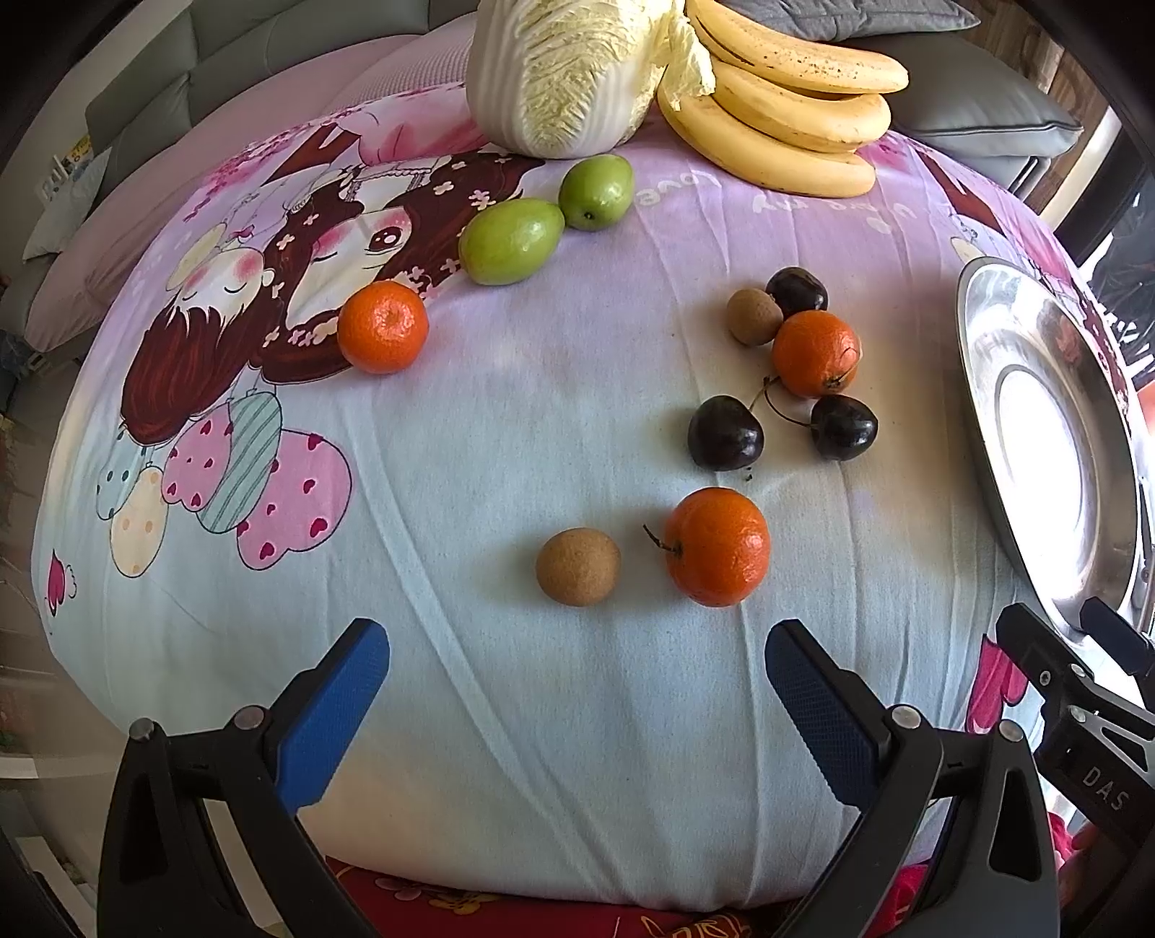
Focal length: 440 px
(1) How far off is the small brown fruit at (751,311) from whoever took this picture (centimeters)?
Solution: 16.3 centimeters.
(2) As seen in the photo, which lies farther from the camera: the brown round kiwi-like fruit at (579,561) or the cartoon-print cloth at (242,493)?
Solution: The cartoon-print cloth.
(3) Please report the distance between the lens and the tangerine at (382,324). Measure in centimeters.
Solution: 15.8 centimeters.
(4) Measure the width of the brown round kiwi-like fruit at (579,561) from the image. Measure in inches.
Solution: 1.0 inches.
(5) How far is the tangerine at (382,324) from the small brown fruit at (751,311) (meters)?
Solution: 0.152 meters.
